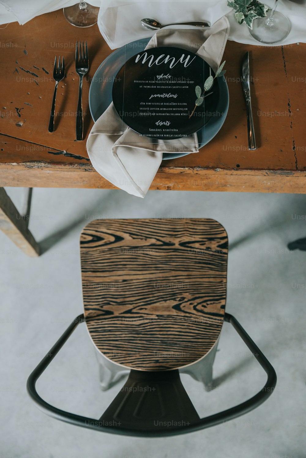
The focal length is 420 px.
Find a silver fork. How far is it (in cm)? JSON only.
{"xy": [81, 73], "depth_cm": 91.2}
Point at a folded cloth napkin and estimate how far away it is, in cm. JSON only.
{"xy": [136, 148], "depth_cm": 84.3}
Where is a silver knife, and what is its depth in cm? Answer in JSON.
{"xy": [248, 100], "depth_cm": 89.7}
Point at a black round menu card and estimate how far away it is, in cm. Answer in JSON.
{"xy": [164, 93], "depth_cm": 85.0}
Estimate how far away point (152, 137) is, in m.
0.826
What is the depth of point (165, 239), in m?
1.044
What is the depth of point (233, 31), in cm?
92.7
